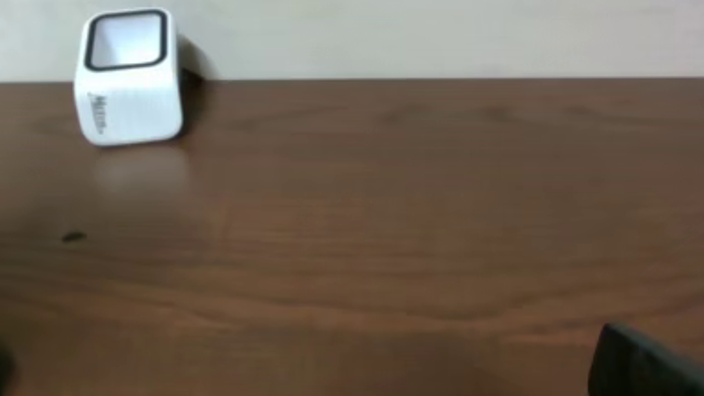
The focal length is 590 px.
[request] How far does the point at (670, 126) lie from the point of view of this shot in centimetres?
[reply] 51.9 centimetres
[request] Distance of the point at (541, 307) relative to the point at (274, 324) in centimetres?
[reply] 14.8 centimetres
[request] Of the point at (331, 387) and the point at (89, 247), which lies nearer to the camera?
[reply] the point at (331, 387)
